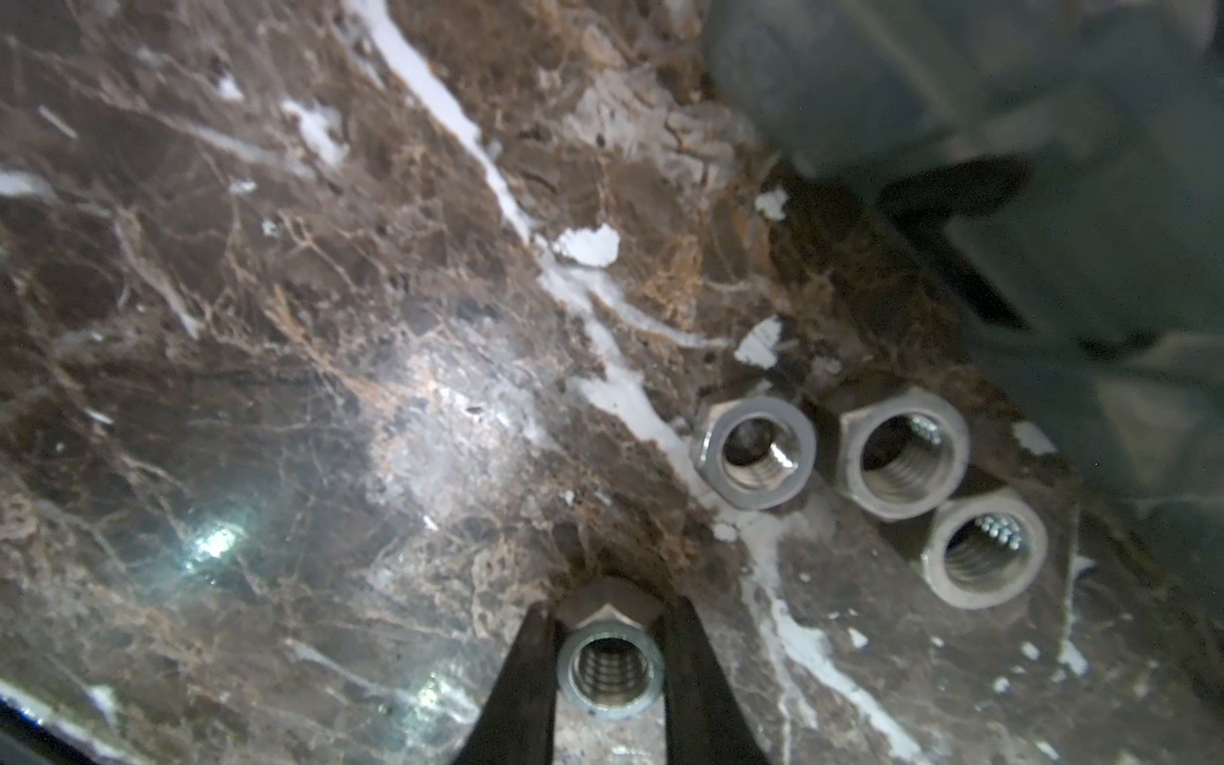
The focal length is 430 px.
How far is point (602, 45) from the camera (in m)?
0.077
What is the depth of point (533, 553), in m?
0.098
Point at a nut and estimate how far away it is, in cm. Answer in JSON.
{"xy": [894, 434], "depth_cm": 9.0}
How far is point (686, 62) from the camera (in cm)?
7.7
